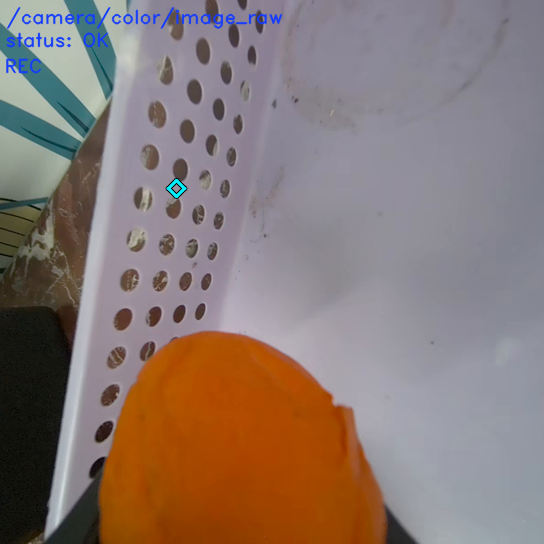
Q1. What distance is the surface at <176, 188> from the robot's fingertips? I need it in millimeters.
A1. 90

